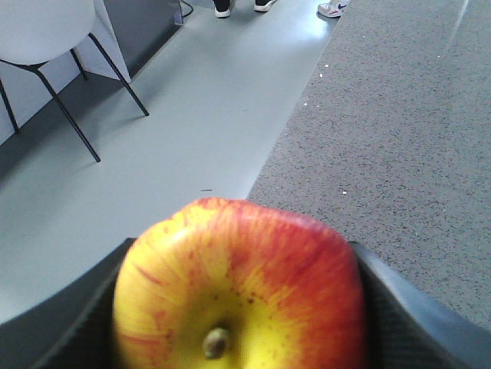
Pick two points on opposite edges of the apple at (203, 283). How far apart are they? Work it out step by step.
Real size ≈ 5.9 cm
Edges: (116, 283), (360, 283)
Size in pixels = 360 − 116 = 244 px
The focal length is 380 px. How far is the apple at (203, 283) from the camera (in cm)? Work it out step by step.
Distance from the camera = focal length × real size / size in pixels = 380 × 5.9 / 244 = 9.2 cm
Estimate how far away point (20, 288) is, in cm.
141.4
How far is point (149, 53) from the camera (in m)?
2.306
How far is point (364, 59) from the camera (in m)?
0.762
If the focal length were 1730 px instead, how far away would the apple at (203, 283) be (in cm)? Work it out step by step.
Distance from the camera = focal length × real size / size in pixels = 1730 × 5.9 / 244 = 41.8 cm
